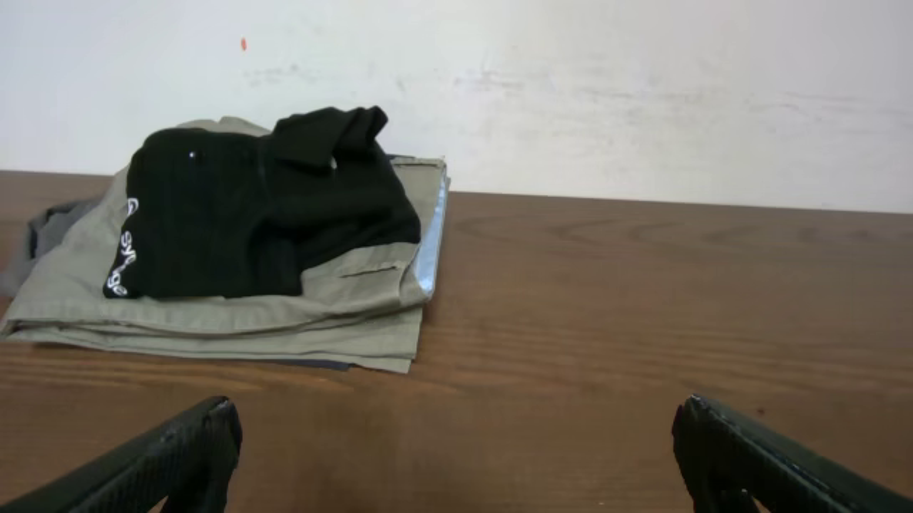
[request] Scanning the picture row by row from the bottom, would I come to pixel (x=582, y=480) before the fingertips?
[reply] Yes
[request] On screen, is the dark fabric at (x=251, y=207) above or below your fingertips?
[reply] Above
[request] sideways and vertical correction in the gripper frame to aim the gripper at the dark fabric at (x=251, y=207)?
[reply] Left: 6.0 in and down: 1.7 in
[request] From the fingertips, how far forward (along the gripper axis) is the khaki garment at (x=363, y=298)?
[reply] 8.0 in
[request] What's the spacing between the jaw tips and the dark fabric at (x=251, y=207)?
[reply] 11.5 in
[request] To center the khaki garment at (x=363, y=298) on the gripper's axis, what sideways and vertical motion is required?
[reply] Left: 2.6 in and down: 3.7 in
